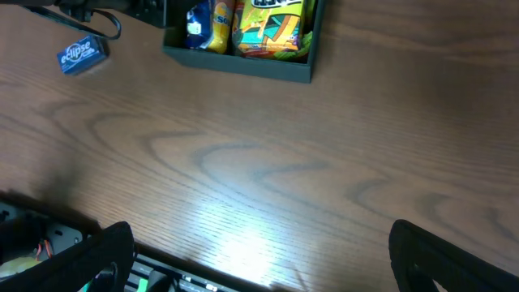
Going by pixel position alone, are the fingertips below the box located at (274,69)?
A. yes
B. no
A

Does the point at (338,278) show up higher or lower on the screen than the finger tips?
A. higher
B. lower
B

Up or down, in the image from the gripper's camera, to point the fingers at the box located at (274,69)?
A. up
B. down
A

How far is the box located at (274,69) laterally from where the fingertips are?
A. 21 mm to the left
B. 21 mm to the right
B

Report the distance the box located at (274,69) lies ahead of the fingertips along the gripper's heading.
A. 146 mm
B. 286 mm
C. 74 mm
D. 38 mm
B

